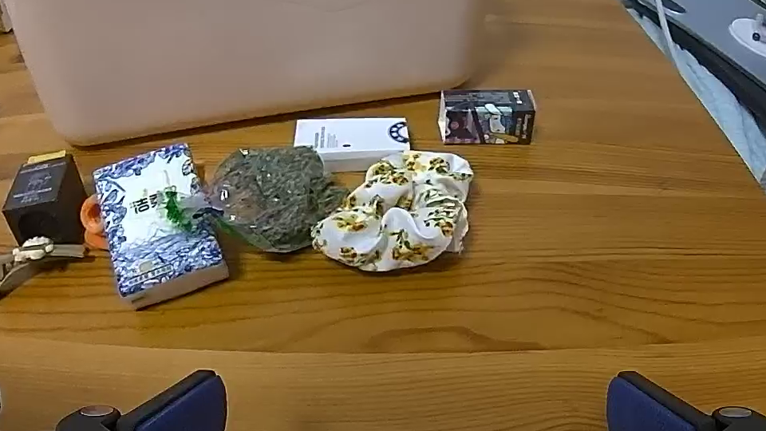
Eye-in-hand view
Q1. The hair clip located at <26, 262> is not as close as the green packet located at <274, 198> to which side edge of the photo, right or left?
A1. Right

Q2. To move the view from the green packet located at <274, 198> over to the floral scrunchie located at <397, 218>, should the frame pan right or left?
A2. Right

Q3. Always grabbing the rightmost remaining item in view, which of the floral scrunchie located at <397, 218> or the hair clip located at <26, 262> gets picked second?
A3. The hair clip

